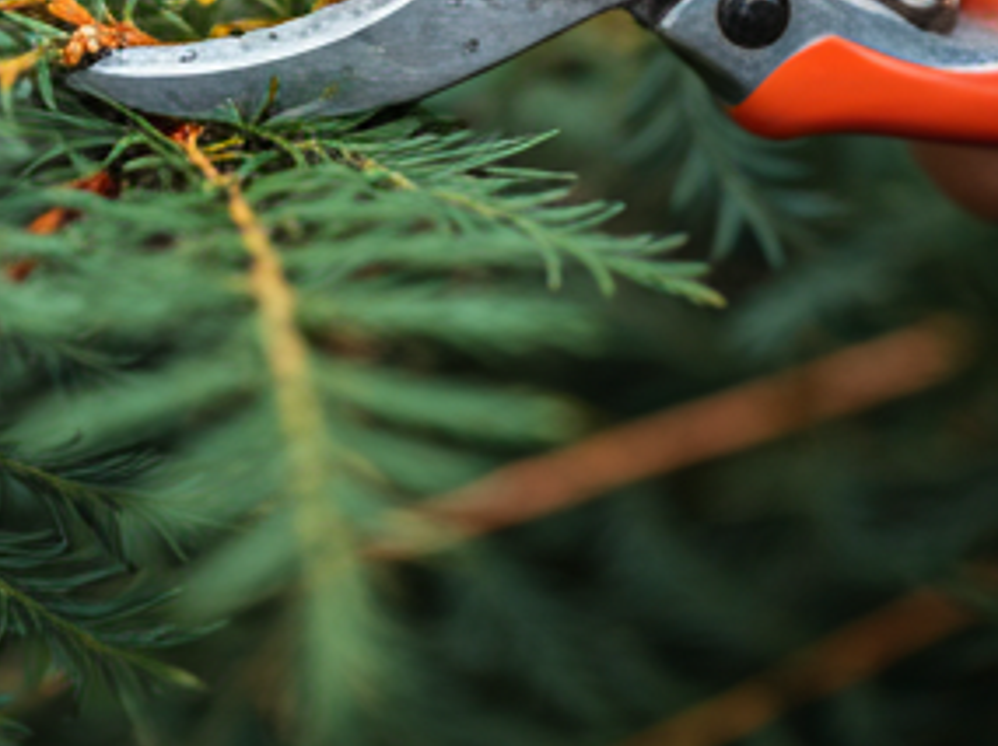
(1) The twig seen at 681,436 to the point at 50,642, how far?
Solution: about 6.1 in
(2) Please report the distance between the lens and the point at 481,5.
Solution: about 8.6 in
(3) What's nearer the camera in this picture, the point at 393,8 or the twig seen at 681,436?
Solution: the point at 393,8
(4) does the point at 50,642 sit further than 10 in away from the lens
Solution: no
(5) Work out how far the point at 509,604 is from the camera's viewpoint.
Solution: about 11.9 in
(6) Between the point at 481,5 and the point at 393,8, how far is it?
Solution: about 0.4 in
